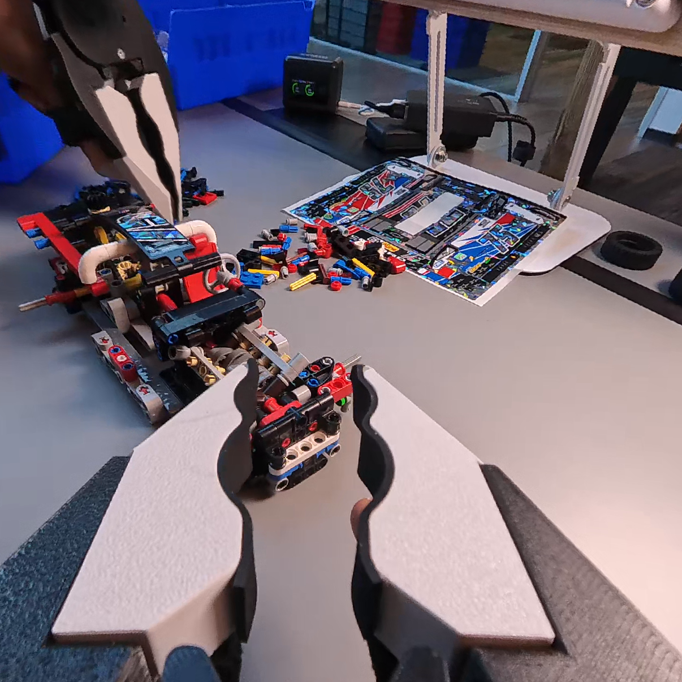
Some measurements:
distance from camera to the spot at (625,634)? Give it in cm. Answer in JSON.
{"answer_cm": 6.0}
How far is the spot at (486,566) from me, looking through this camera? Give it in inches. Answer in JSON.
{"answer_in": 2.7}
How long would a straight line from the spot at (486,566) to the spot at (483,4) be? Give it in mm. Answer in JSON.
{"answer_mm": 414}
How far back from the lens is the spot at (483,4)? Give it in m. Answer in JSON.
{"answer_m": 0.374}
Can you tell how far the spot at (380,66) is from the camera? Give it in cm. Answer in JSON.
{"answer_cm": 462.1}
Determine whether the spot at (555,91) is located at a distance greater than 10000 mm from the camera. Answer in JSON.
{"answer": false}
